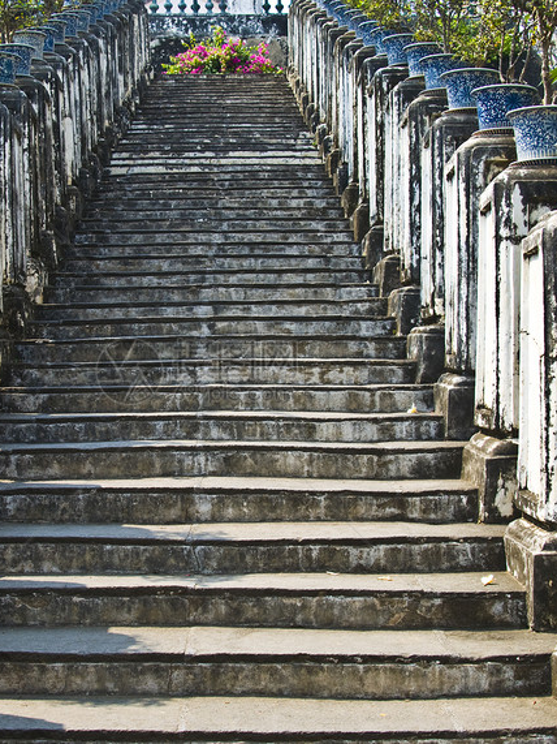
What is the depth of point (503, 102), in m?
5.785
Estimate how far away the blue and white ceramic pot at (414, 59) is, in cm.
820.3
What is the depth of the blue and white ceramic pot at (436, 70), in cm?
741.4
